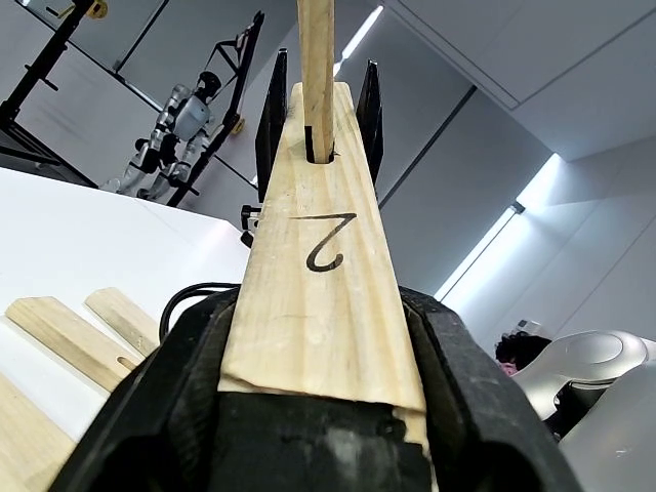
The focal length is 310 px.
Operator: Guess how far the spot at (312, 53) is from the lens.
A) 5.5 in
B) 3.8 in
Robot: B
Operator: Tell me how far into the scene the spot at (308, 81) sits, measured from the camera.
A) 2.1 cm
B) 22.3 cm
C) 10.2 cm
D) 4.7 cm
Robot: C
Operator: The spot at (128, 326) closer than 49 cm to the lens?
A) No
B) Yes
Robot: B
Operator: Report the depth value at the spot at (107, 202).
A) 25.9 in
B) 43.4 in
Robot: A
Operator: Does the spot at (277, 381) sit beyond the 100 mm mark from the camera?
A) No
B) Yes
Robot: A
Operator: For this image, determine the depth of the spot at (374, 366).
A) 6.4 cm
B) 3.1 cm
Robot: A
